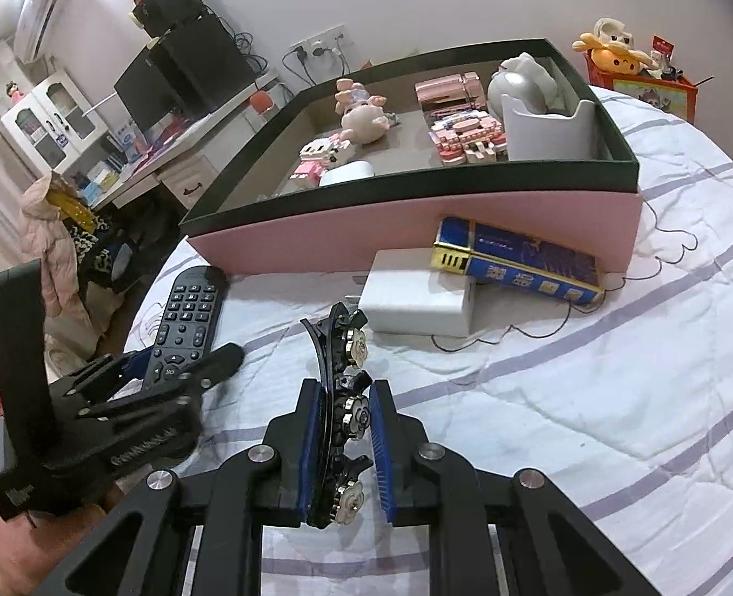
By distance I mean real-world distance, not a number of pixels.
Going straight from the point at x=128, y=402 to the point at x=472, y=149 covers 9.8 in.
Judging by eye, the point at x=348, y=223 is 6.5 in from the camera.
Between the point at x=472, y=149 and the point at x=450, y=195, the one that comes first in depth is the point at x=450, y=195.
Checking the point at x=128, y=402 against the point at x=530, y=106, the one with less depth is the point at x=128, y=402.
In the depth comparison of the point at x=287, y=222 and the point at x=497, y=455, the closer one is the point at x=497, y=455.
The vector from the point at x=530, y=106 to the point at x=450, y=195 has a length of 5.3 in.
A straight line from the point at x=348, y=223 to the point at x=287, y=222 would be 1.5 in long.
